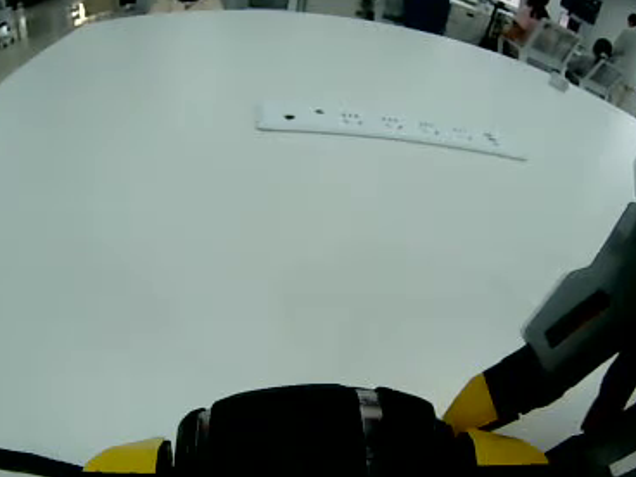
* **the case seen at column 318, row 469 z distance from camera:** 0.067 m
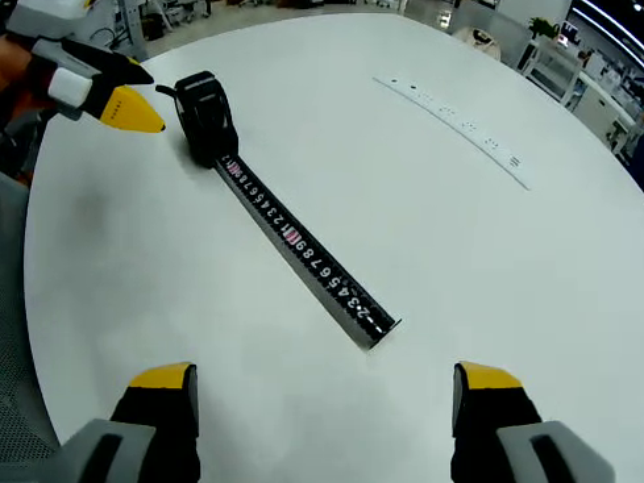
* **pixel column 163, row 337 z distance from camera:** 0.175 m
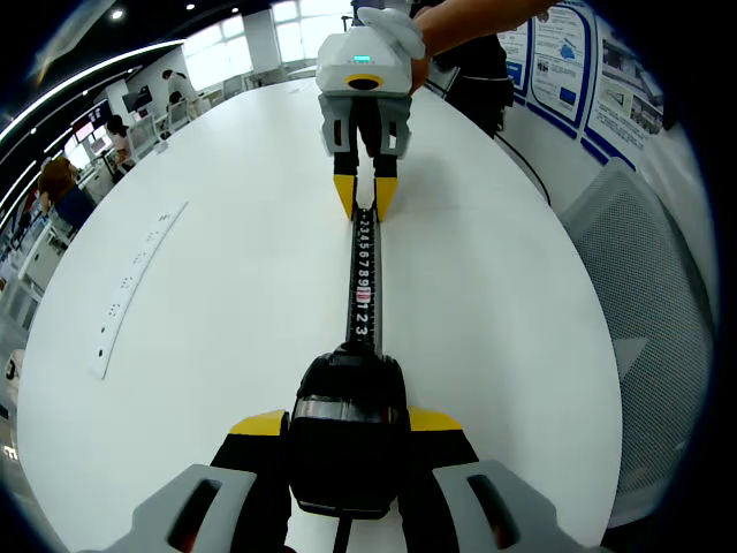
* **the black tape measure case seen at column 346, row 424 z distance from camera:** 0.079 m
